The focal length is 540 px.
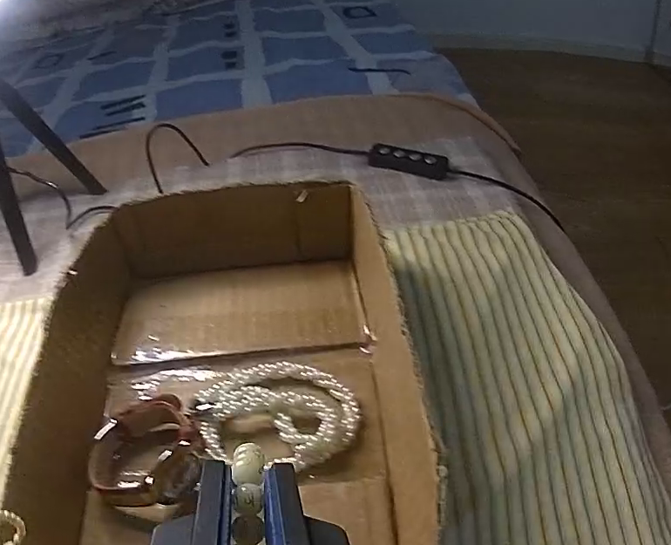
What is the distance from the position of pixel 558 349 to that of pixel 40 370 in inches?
11.39

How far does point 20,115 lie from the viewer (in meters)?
0.388

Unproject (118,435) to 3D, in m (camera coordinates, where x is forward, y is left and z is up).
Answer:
(0.257, 0.113, -0.086)

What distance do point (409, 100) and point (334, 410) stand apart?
41.5 centimetres

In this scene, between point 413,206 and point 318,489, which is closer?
point 318,489

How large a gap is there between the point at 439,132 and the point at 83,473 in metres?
0.438

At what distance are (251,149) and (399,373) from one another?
12.43 inches

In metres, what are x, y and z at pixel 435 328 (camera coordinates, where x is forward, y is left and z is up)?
(0.320, -0.061, -0.033)

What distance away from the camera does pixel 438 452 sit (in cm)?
19.5

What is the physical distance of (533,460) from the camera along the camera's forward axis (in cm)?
25.4

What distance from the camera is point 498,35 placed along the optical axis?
1.629m

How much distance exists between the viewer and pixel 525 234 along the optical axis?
37.6 centimetres

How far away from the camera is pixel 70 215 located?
0.443 m

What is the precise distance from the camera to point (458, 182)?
44.3 centimetres

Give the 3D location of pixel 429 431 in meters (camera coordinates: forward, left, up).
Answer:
(0.203, -0.038, -0.061)

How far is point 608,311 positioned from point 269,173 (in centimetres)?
29.8

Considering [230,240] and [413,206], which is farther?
[413,206]

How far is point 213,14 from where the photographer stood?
0.952 metres

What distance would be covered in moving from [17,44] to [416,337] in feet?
3.629

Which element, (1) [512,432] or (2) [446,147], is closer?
(1) [512,432]

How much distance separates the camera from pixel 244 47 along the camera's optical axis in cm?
78.5

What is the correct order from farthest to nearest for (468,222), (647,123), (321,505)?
(647,123), (468,222), (321,505)

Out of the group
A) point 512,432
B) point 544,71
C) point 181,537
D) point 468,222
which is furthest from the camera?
point 544,71
